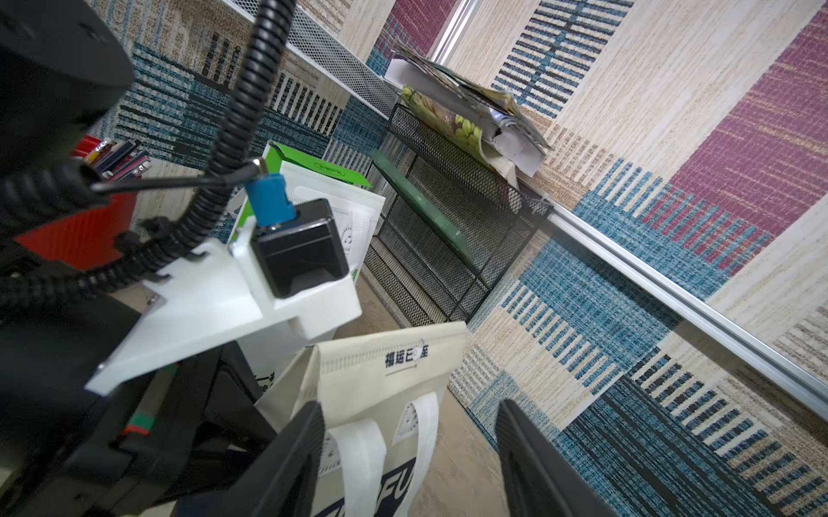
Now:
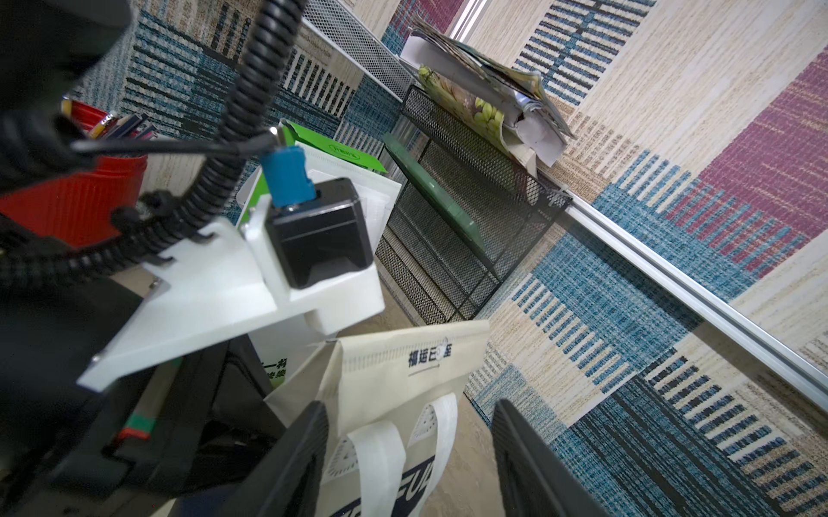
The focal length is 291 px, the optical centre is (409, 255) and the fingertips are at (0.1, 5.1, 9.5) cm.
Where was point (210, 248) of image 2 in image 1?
[202, 265]
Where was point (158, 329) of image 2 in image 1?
[156, 338]
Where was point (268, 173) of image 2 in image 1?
[252, 198]
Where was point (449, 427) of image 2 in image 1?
[430, 424]
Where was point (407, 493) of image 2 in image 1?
[395, 492]
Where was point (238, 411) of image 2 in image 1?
[230, 413]
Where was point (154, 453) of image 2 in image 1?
[154, 446]
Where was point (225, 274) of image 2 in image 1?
[216, 288]
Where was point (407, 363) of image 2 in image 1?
[384, 364]
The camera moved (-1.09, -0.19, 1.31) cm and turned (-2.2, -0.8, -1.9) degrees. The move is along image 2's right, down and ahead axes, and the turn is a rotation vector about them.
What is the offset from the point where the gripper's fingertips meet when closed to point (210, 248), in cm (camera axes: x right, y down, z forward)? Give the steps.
In image 1: (202, 265)
Lens distortion: small
Corrected for the turn = (202, 265) rotated by (2.2, 0.8, 1.9) degrees = (208, 247)
Shift in x = 208 - 210 = -2 px, too small to triangulate
Depth ~ 9.5 cm
Right of the camera = (x - centre x) * depth / focal length = (210 - 409) * 9.5 / 291 = -6.5 cm
Down from the camera = (y - centre y) * depth / focal length = (248 - 255) * 9.5 / 291 = -0.2 cm
From the fingertips = (right, down, depth) - fingertips = (-6.5, -0.2, 9.5) - (0.1, 5.1, 9.5) = (-6.6, -5.3, 0.0) cm
Between the fingers? no
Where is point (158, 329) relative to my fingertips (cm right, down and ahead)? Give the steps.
In image 1: (156, 338)
Lens distortion: small, but non-square pixels can throw off triangulation
Depth ~ 8.9 cm
Right of the camera ~ -7.7 cm
Down from the camera ~ 2.1 cm
From the fingertips = (right, down, depth) - fingertips = (-7.7, 2.1, 8.9) - (0.1, 5.1, 9.5) = (-7.8, -3.0, -0.6) cm
Between the fingers? no
